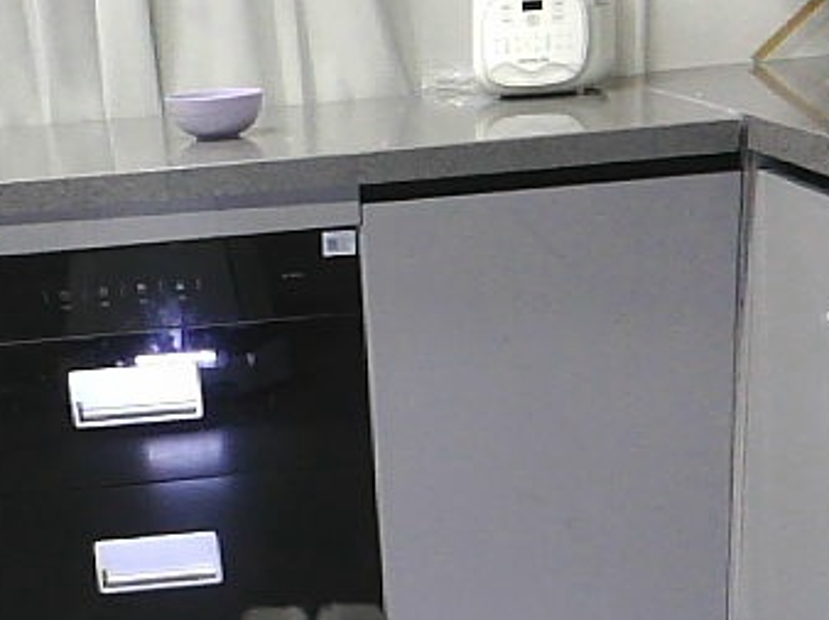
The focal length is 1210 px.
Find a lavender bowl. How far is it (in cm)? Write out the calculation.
Position in the image: (209, 113)
Endpoints: (168, 113), (256, 113)
Span in pixels = 256 − 168 = 88 px
Physical span ≈ 11.8 cm
Depth = focal length × physical span / span in pixels = 1210 × 11.8 / 88 = 162.2 cm
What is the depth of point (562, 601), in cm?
164.4
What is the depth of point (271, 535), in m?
1.598
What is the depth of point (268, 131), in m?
1.685
